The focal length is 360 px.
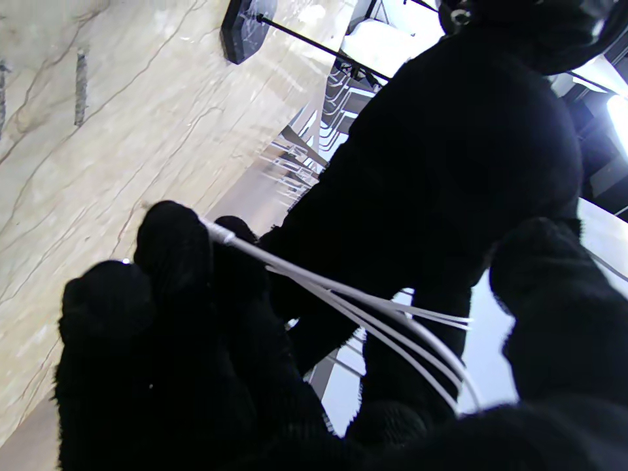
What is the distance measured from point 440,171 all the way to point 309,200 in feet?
0.191

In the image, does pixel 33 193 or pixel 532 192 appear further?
pixel 33 193

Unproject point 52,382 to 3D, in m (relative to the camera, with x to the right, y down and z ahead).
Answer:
(-0.288, 0.162, 0.363)

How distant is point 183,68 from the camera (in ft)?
0.998

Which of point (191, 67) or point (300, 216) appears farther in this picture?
point (191, 67)

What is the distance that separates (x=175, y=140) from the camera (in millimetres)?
358

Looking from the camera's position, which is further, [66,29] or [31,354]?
[31,354]

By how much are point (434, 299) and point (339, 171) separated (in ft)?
0.231

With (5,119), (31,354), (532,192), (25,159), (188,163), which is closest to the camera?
(532,192)

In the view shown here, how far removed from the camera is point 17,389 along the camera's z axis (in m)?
0.306

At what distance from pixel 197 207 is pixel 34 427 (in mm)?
329

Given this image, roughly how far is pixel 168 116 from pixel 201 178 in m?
0.164

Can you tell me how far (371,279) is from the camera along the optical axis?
16.2cm

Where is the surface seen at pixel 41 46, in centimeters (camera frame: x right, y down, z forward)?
(-14.1, -9.8, 17.0)

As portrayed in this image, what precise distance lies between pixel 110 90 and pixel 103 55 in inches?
0.99

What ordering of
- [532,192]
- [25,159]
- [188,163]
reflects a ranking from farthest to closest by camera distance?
[188,163] > [25,159] > [532,192]

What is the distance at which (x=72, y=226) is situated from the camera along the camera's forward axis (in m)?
0.266

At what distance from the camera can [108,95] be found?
23.3 centimetres

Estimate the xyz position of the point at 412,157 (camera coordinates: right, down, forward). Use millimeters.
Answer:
(41, -33, 155)

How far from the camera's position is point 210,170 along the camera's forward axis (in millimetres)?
499

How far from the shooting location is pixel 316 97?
97.0cm

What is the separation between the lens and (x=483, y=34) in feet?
0.495

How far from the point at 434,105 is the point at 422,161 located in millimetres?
22
